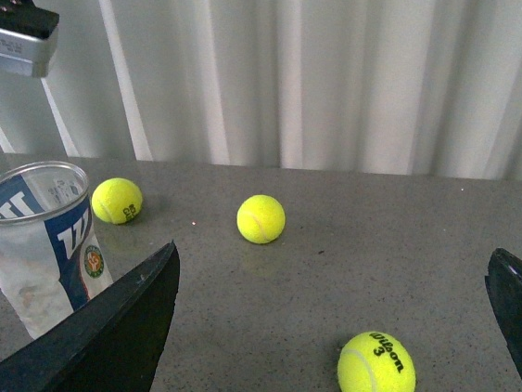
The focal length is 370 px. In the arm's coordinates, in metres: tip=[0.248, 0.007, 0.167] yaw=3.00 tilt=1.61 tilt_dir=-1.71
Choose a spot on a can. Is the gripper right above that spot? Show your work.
Can: pixel (51, 243)
Spot straight below the gripper: below the image
Error right in the image ≈ -0.177 m
Error up in the image ≈ 0.118 m
Image right, in the arm's axes = (cos(yaw), sin(yaw)) = (cos(3.00), sin(3.00)) = (-0.990, 0.141)
Image up, in the arm's axes = (-sin(yaw), cos(yaw)) = (-0.141, -0.990)
Move = error right × image right + error up × image up = -0.177 × (-0.990, 0.141) + 0.118 × (-0.141, -0.990) = (0.159, -0.142) m
Target = tip + move = (0.248, 0.007) + (0.159, -0.142) = (0.407, -0.135) m
Length of the move = √(0.159² + (-0.142)²) = 0.213 m
Lined up (within 0.02 m)? 0.213 ≥ 0.02, so no
